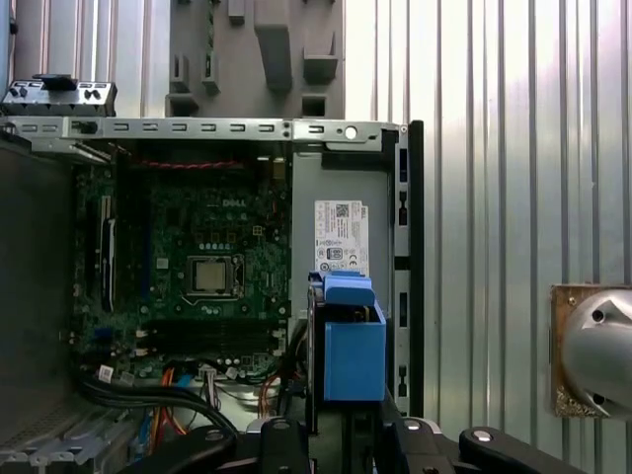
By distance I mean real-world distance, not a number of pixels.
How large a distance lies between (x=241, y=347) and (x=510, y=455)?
0.37 meters

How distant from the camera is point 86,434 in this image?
1.118ft

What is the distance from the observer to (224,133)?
295mm

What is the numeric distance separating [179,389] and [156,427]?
4.3 cm

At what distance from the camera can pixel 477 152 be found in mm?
478

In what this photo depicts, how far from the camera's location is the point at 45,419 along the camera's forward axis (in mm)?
375

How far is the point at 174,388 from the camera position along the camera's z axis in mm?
383

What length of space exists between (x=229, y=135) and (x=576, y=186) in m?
0.43

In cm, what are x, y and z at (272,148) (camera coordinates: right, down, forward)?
(-3.7, -7.9, 32.9)

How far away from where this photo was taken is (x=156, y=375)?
43.3 centimetres

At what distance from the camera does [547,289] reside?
1.556ft

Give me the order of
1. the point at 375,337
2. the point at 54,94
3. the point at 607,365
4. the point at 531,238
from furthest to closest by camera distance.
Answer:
1. the point at 531,238
2. the point at 607,365
3. the point at 54,94
4. the point at 375,337

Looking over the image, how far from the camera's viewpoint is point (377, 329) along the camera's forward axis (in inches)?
4.83

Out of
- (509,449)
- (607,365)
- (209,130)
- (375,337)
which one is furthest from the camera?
(607,365)

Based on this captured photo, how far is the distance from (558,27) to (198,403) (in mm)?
610

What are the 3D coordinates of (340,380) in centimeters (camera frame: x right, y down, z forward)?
(0.7, 4.4, 12.2)

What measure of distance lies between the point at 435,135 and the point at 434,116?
0.03m

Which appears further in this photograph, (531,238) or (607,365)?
(531,238)

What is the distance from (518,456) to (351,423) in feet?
0.16

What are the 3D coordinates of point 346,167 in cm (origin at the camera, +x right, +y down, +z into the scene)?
(2.4, -5.9, 31.1)

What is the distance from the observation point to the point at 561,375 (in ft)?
1.52

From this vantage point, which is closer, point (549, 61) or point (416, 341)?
point (416, 341)
